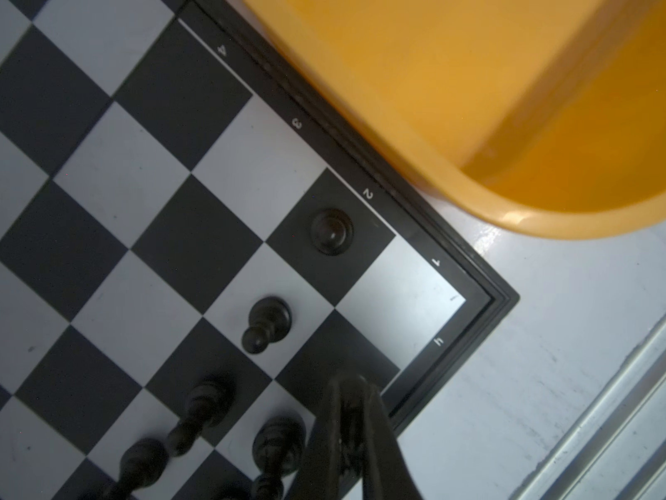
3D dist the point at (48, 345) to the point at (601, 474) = 0.251 m
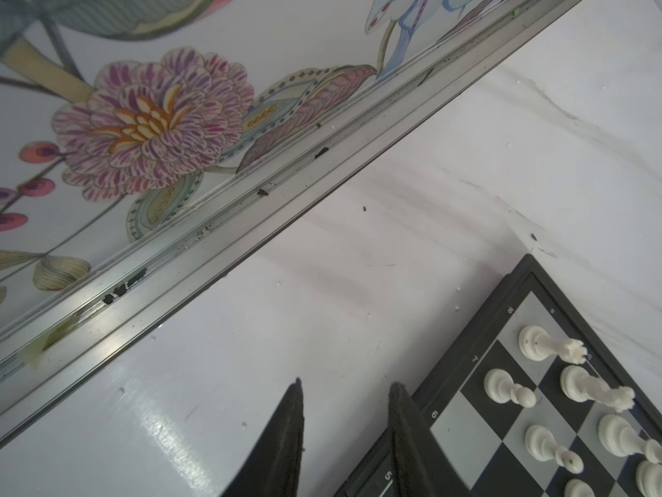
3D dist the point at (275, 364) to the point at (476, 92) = 0.219 m
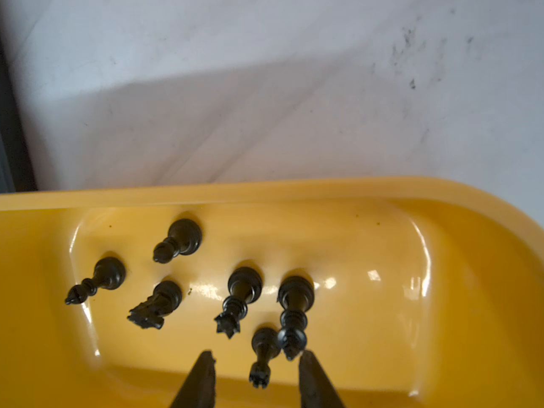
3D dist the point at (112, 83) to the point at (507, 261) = 0.190 m
